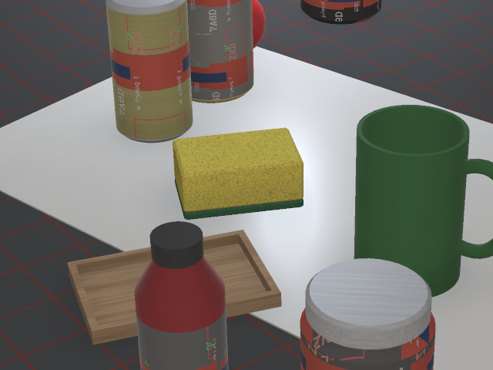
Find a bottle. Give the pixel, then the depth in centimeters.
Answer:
[180,304], 72.4 centimeters

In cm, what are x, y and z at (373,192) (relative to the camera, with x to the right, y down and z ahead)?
(8.4, 0.5, 84.6)

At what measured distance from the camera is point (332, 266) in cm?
67.7

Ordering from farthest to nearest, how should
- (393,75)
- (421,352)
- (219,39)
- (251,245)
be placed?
(393,75) → (219,39) → (251,245) → (421,352)

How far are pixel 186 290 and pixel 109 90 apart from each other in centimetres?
48.2

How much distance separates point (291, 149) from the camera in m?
0.98

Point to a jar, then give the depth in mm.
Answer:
(367, 318), 635 mm

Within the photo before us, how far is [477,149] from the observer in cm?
105.9

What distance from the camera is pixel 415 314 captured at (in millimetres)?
637

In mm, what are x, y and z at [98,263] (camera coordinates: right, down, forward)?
(-104, 55, 908)

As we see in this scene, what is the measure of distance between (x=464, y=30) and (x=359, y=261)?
2.127ft

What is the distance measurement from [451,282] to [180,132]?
303 millimetres

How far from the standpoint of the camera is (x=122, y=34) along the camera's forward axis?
103.6 centimetres

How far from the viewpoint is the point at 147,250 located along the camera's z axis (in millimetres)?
916

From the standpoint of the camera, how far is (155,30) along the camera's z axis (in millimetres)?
1029

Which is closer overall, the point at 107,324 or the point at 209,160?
the point at 107,324

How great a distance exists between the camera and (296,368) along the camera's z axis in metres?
0.81

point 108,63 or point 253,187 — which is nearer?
point 253,187

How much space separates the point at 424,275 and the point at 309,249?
0.10m
